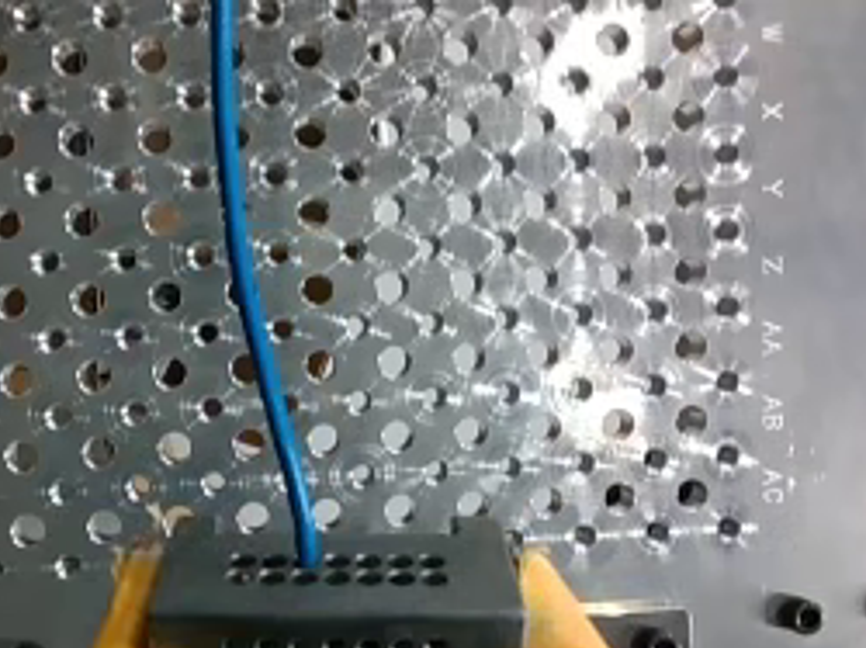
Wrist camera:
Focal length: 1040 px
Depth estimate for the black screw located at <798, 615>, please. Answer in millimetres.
287mm
